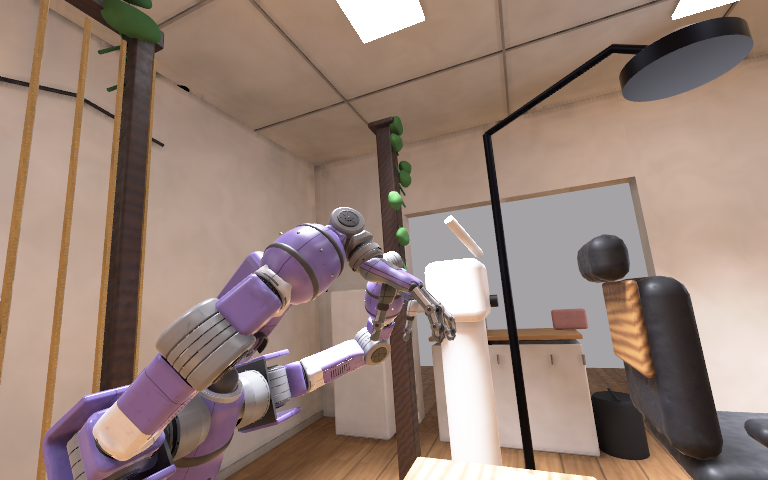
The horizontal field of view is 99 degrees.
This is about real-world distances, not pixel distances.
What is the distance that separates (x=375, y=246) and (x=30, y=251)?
223.4 centimetres

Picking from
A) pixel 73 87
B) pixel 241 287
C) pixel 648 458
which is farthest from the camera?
pixel 648 458

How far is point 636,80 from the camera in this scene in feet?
4.99

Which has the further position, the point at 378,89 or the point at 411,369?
the point at 378,89

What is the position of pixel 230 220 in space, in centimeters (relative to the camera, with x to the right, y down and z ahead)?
(-142.5, -18.1, 307.0)

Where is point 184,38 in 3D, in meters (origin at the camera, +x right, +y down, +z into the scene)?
(-1.369, -1.383, 2.270)

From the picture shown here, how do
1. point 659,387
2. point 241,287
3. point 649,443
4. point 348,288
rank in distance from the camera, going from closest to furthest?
1. point 241,287
2. point 659,387
3. point 649,443
4. point 348,288

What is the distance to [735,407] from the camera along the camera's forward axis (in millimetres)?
2620

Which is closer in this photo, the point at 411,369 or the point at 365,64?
the point at 411,369

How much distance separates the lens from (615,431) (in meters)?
2.59

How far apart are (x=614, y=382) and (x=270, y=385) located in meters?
5.27

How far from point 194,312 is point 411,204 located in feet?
11.72

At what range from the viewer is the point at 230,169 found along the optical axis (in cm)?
314.9

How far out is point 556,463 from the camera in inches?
100.13

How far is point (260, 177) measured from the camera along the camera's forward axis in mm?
3518

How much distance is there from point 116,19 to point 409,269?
10.370ft

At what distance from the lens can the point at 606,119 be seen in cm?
324.7

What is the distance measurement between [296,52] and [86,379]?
8.273ft

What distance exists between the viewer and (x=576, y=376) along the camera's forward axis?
2.71m

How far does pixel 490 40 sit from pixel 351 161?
2256mm

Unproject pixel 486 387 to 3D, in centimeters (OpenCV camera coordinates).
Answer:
(53.7, 77.3, 173.4)

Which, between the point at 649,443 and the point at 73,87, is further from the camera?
the point at 649,443

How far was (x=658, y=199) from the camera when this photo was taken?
9.834ft
